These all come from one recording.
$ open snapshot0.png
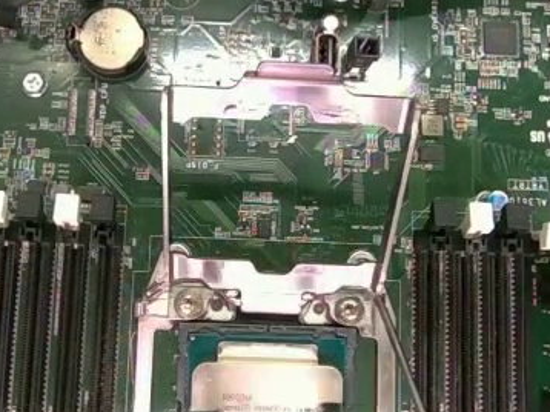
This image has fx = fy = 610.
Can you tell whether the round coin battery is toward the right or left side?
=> Left
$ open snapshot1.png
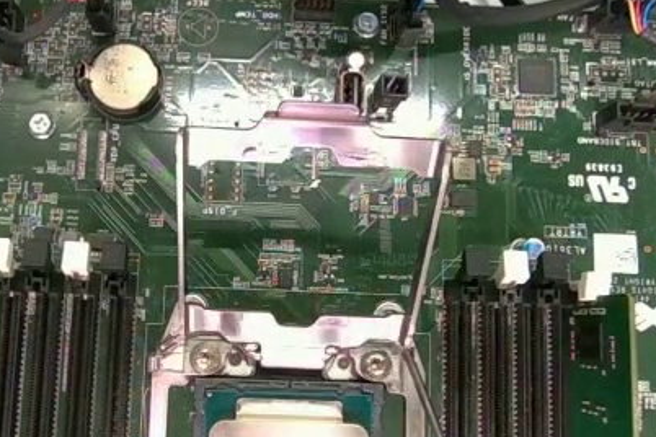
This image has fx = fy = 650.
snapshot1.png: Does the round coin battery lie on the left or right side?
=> Left
